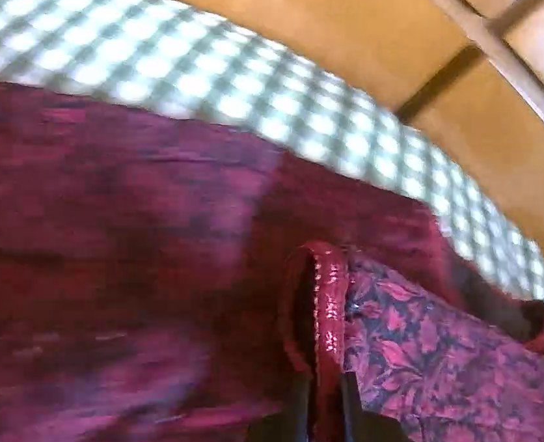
nearer item, the point at <394, 206> vs the point at <491, 91> ... The point at <394, 206>.
the point at <325, 263> → the point at <534, 13> length ... 0.279 meters.
distance camera to the point at <325, 263> ... 0.137 meters.
the point at <369, 97> depth ... 0.338 meters.
camera range to the point at <359, 433> ... 0.080 meters.
the point at <534, 13> vs the point at <484, 165> farther ... The point at <484, 165>.
